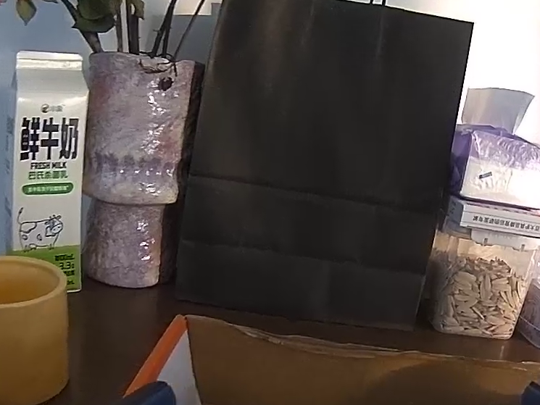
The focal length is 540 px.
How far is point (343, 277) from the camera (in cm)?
54.8
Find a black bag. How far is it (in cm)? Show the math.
Location: (325, 161)
Edge pixels: (202, 98), (452, 140)
Span in pixels = sqrt((452 - 202)^2 + (140 - 98)^2) = 254 px
Real span ≈ 24.7 cm
Distance = focal length * real span / span in pixels = 540 * 24.7 / 254 = 52.5 cm
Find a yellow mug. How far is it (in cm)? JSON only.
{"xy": [2, 331], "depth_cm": 27.8}
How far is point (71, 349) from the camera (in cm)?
39.0
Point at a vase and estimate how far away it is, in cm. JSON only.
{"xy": [136, 175], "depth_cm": 49.4}
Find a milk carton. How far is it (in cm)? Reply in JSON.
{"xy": [47, 175], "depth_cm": 44.1}
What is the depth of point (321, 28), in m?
0.50
